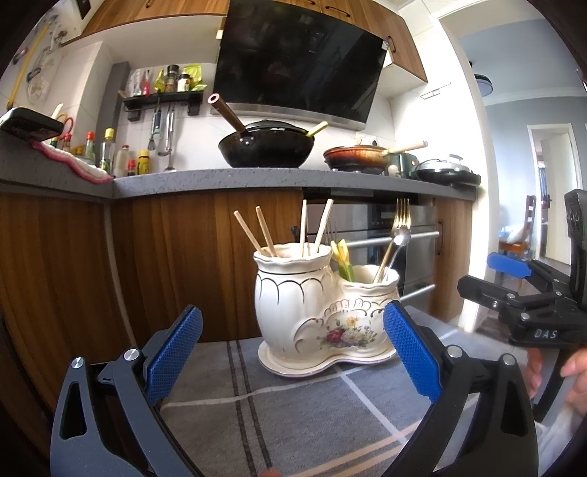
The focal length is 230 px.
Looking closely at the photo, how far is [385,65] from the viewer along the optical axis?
0.929m

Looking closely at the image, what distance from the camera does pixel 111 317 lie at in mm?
335

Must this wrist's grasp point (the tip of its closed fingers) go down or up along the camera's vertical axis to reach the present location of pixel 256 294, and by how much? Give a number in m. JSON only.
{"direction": "down", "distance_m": 0.021}

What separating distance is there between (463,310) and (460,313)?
3.0 centimetres

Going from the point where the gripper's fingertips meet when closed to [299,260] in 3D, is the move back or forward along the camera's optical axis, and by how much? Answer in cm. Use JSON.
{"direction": "forward", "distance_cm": 7.8}

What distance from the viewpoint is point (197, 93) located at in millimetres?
798

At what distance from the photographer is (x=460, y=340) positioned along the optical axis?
254mm

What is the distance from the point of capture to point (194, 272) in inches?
18.44

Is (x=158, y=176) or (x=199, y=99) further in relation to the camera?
(x=199, y=99)

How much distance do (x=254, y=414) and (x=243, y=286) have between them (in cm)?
35.6

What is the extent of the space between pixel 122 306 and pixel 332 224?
571 mm

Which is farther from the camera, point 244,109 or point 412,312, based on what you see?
point 244,109

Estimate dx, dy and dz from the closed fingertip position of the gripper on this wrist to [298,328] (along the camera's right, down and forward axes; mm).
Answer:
(5, 50, 81)

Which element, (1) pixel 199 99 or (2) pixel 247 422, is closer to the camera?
(2) pixel 247 422

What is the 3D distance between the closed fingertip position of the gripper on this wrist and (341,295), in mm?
118

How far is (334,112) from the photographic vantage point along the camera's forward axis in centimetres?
110.1

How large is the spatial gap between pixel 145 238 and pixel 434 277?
1020 millimetres

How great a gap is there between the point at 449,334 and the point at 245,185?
48.1cm

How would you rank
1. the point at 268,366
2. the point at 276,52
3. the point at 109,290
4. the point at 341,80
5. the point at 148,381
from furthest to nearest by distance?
the point at 341,80, the point at 276,52, the point at 109,290, the point at 268,366, the point at 148,381

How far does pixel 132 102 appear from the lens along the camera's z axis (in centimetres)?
67.8

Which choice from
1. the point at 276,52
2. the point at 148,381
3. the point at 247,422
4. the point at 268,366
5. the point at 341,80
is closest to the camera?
the point at 148,381

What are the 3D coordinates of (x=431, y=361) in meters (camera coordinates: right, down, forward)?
(0.049, 0.042, 0.061)

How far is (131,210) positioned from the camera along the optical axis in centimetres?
39.6

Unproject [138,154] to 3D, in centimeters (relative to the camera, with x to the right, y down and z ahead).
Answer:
(-71.0, -40.0, 79.4)

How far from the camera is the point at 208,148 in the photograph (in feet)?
3.127

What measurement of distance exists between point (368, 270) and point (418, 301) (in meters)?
0.684

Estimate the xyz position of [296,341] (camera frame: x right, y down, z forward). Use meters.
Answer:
(0.002, 0.100, 0.214)
